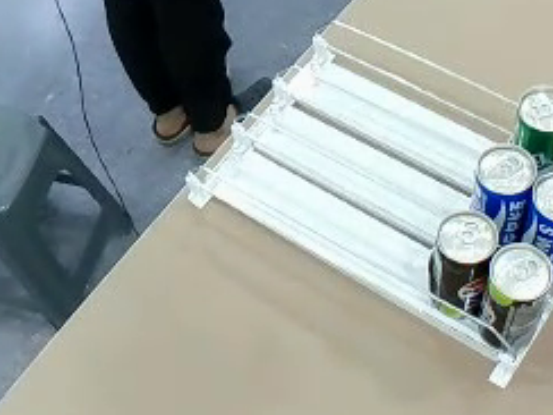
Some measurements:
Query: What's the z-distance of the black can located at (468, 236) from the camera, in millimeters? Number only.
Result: 663
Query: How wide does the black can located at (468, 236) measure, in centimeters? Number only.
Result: 4.9
